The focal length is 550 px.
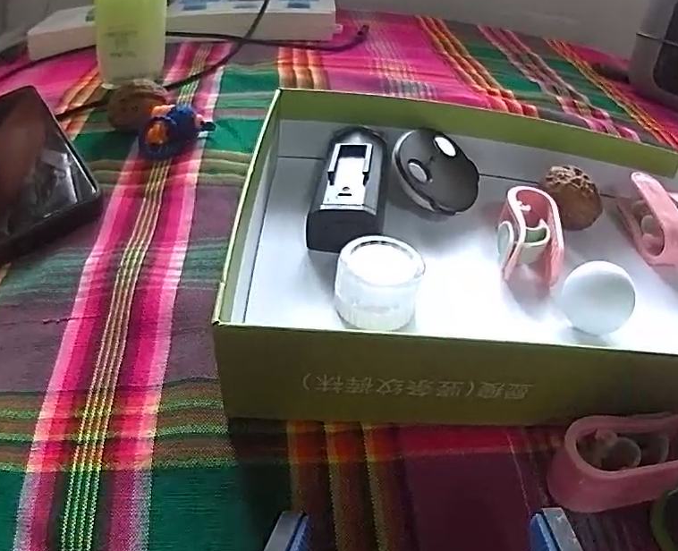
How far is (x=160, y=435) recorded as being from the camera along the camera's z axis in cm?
14.1

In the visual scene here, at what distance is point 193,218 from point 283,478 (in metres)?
0.119

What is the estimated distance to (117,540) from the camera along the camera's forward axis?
0.117m

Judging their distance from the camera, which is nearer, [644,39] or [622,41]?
[644,39]

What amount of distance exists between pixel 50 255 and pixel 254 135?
11.8 centimetres

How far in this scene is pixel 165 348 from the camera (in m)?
0.164

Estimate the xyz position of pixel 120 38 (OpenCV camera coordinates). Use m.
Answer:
(-0.137, -0.151, 0.302)

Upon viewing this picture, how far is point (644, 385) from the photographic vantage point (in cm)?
13.6

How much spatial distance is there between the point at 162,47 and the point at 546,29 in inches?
18.68

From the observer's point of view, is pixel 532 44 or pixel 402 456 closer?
pixel 402 456

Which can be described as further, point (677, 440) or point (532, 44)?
point (532, 44)

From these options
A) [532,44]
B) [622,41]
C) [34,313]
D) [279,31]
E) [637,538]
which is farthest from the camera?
[622,41]

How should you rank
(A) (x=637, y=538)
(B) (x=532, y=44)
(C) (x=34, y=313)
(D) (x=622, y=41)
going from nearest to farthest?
(A) (x=637, y=538), (C) (x=34, y=313), (B) (x=532, y=44), (D) (x=622, y=41)

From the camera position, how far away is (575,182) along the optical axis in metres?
0.218

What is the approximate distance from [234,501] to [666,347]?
163mm

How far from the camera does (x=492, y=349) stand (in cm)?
12.6

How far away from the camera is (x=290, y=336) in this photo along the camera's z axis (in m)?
0.124

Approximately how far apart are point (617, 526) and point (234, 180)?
0.648ft

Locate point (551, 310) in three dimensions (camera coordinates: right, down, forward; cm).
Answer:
(7.6, 1.1, 18.9)

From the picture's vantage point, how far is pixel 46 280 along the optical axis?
0.183 m

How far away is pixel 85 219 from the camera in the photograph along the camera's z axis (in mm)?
210

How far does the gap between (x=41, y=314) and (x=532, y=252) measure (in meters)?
0.179

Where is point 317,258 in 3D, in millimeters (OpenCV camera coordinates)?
(-8, -6, 197)
